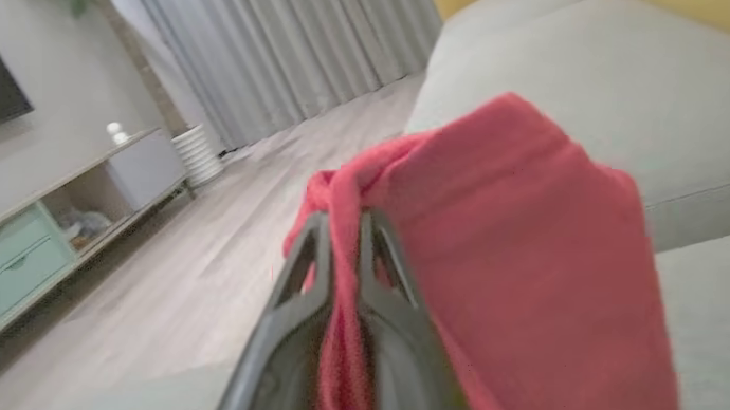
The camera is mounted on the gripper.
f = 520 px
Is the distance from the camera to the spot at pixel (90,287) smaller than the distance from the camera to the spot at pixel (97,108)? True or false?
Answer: true
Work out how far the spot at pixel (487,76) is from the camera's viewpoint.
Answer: It's about 3.3 feet away.
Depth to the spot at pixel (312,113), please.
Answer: 12.7 feet from the camera.
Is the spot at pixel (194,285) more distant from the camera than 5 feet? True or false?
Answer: true
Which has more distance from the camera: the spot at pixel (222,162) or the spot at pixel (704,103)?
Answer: The spot at pixel (222,162).
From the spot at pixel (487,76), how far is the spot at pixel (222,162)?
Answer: Somewhere around 10.2 feet.
